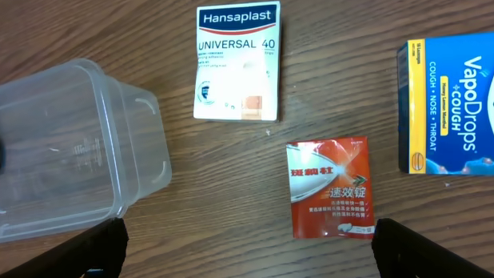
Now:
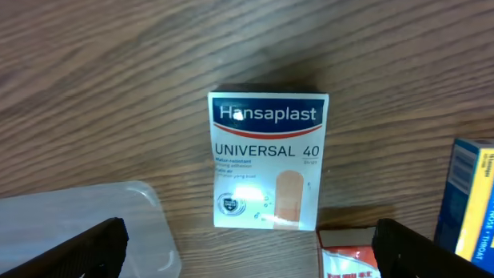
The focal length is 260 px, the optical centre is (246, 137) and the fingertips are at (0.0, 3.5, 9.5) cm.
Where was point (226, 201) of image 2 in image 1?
[204, 89]
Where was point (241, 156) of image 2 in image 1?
[216, 49]
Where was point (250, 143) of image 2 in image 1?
[223, 39]
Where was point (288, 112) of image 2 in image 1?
[250, 15]
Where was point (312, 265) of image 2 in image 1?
[285, 187]
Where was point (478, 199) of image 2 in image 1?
[416, 86]
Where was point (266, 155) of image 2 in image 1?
[234, 47]
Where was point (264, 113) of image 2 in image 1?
[233, 17]
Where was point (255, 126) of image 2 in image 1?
[227, 26]
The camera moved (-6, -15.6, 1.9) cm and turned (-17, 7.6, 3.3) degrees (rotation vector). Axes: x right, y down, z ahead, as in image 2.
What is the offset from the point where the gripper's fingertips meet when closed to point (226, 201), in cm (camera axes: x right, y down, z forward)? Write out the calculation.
Match in image 1: (204, 89)
Lens distortion: small
Corrected for the turn = (204, 89) rotated by (17, -7.6, -3.3) degrees = (155, 3)
Disparity in y = 3 - 201 = -198 px
Pixels from centre = 3 - 137 = -134 px
Depth = (focal length · move down - pixels from centre · move ahead) / disparity = (260 · (-15.6) - (-134) · 1.9) / (-198) = (-4056 - (-254.6)) / (-198) = -3801.4 / (-198) = 19.2 cm
Right of the camera = (x - centre x) · depth / focal length = (226 - 246) · 19.2 / 260 = -1.5 cm
Down from the camera = (y - centre y) · depth / focal length = (201 - 137) · 19.2 / 260 = 4.7 cm
From the fingertips = (right, down, depth) - fingertips = (-1.5, 4.7, 19.2) - (0.0, 3.5, 9.5) = (-1.5, 1.2, 9.7) cm
Between the fingers? no
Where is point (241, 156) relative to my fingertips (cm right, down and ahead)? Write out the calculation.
Match in image 1: (216, 49)
Lens distortion: small
Corrected for the turn = (216, 49) rotated by (17, -7.6, -3.3) degrees = (163, -51)
Disparity in y = -51 - 156 = -207 px
Pixels from centre = -51 - 137 = -188 px
Depth = (focal length · move down - pixels from centre · move ahead) / disparity = (260 · (-15.6) - (-188) · 1.9) / (-207) = (-4056 - (-357.2)) / (-207) = -3698.8 / (-207) = 17.9 cm
Right of the camera = (x - centre x) · depth / focal length = (241 - 246) · 17.9 / 260 = -0.3 cm
Down from the camera = (y - centre y) · depth / focal length = (156 - 137) · 17.9 / 260 = 1.3 cm
From the fingertips = (right, down, depth) - fingertips = (-0.3, 1.3, 17.9) - (0.0, 3.5, 9.5) = (-0.3, -2.2, 8.4) cm
Between the fingers? no
